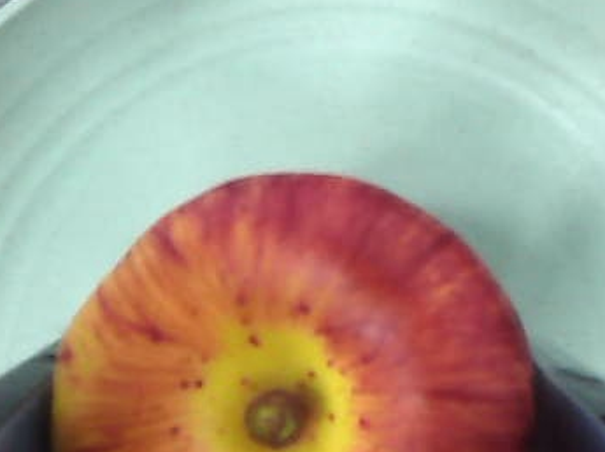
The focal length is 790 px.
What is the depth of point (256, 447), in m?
0.093
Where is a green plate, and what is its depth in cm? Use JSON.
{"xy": [448, 49], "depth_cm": 18.1}
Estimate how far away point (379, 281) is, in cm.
9.6
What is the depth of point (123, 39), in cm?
19.2
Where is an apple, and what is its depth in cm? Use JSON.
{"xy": [295, 374], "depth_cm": 9.4}
